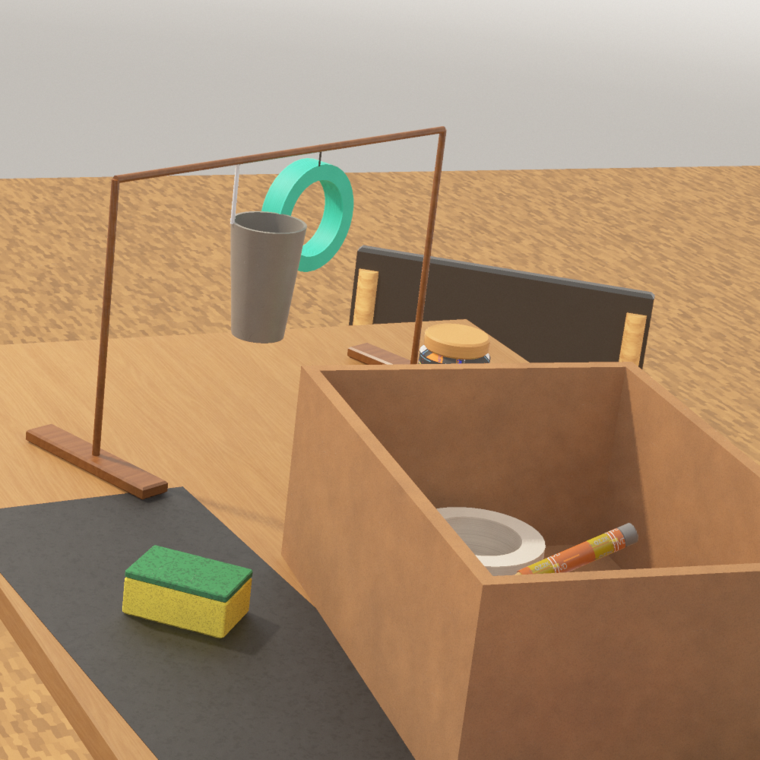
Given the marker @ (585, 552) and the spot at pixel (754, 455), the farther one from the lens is the spot at pixel (754, 455).
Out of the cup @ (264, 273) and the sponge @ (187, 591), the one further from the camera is the cup.
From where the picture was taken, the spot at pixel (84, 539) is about 5.7 feet away.
